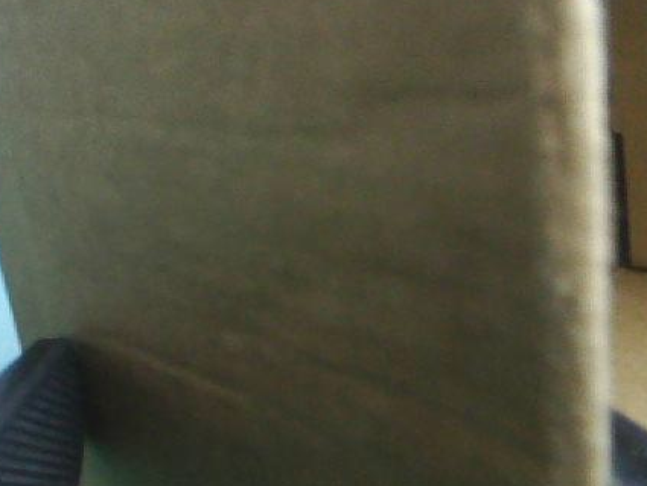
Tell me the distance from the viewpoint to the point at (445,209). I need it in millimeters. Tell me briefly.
Seen from the camera, the point at (445,209) lies at a depth of 66 mm.

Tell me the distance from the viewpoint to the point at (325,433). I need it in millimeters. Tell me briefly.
Seen from the camera, the point at (325,433) lies at a depth of 84 mm.

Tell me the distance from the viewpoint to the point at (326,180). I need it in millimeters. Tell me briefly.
Seen from the camera, the point at (326,180) lies at a depth of 72 mm.

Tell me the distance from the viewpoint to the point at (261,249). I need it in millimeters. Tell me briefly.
Seen from the camera, the point at (261,249) lies at a depth of 81 mm.

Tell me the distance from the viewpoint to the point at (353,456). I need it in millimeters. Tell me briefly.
Seen from the camera, the point at (353,456) lies at a depth of 82 mm.

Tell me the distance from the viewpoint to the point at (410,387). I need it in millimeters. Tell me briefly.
Seen from the camera, the point at (410,387) lies at a depth of 74 mm.

